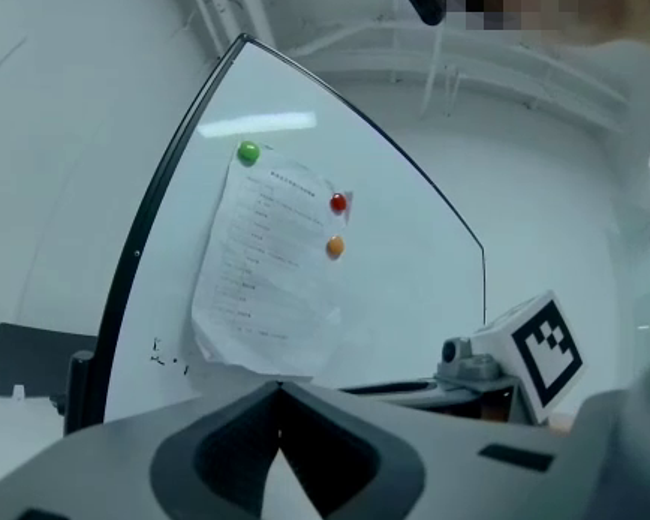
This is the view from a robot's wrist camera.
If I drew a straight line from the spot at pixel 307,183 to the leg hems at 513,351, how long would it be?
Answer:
I can't find the leg hems in this picture.
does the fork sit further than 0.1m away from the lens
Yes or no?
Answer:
I can't tell, because I don't see any fork.
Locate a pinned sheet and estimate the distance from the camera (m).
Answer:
267,262, 0.268m
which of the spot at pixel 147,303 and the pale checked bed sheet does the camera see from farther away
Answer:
I can't find the pale checked bed sheet in this picture.
